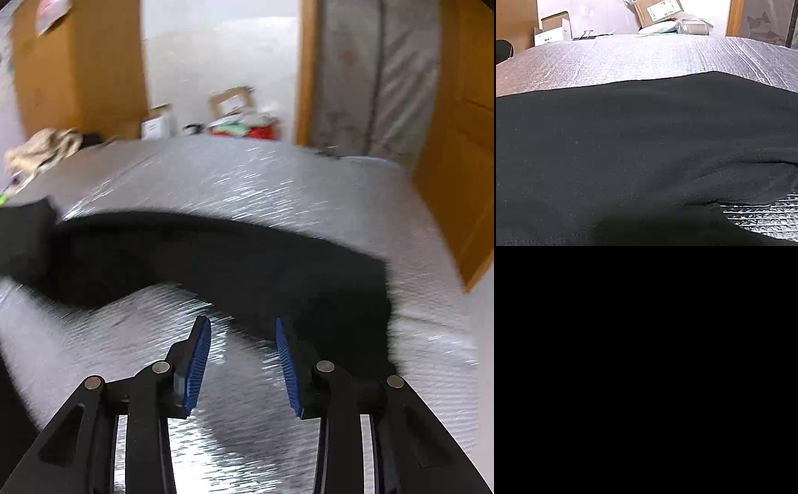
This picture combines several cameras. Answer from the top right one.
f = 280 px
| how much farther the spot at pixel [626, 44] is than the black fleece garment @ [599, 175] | 30.6 centimeters |
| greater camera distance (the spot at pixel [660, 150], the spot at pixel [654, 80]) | the spot at pixel [654, 80] |
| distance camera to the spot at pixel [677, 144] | 19.2 centimeters |
